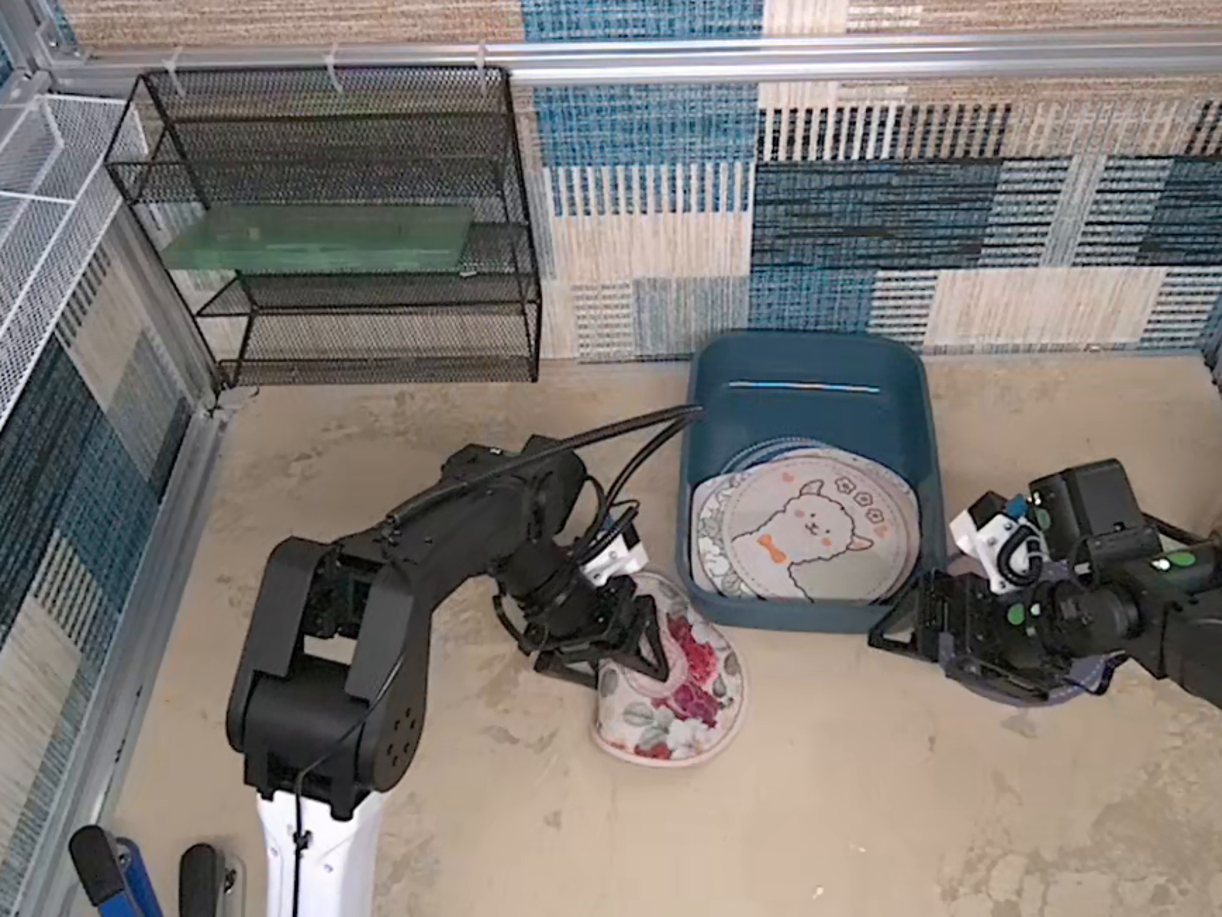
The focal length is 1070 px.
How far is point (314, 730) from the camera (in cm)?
57.1
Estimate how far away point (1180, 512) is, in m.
1.087
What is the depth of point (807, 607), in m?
1.008
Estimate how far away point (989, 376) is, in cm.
122.4
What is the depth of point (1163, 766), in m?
0.926
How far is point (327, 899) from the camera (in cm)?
60.2
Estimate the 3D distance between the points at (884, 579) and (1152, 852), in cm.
31.8
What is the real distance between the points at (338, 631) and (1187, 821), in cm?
71.1
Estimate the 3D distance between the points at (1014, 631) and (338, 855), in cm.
46.9
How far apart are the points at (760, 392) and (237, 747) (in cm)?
74.4
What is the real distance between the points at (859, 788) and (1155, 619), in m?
0.365
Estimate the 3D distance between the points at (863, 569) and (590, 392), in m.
0.384
